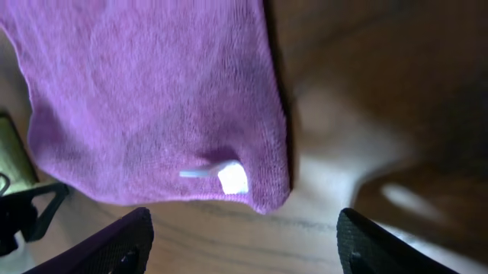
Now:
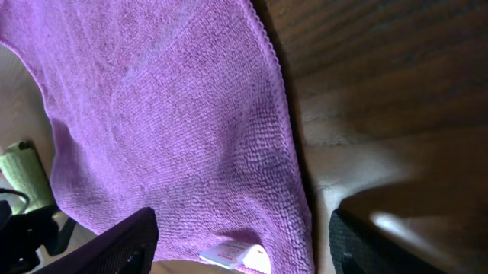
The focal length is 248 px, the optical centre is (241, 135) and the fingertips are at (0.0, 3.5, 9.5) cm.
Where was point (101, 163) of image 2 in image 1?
[81, 116]
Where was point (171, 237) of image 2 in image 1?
[152, 167]
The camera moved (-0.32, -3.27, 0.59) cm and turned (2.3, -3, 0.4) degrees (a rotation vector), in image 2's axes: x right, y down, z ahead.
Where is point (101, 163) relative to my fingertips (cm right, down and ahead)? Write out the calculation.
Match in image 1: (81, 116)
Lens distortion: small
Corrected for the turn = (81, 116) rotated by (-2.3, 3, -0.4) degrees = (99, 127)
Shift in y = 127 − 163 = -36 px
Pixels from centre = 127 − 135 = -8 px
Depth = (focal length × move down − pixels from centre × move ahead) ÷ shift = (248 × (-3.27) − (-8) × 0.59) ÷ (-36) = (-810.96 − (-4.72)) ÷ (-36) = -806.24 ÷ (-36) = 22.4 cm
Right of the camera = (x − centre x) × depth ÷ focal length = (101 − 241) × 22.4 ÷ 248 = -12.6 cm
Down from the camera = (y − centre y) × depth ÷ focal length = (163 − 135) × 22.4 ÷ 248 = 2.5 cm
From the fingertips = (right, down, depth) − fingertips = (-12.6, 2.5, 22.4) − (0.0, 3.5, 9.5) = (-12.6, -1.0, 12.9) cm
Would the fingertips close on that exact spot? no
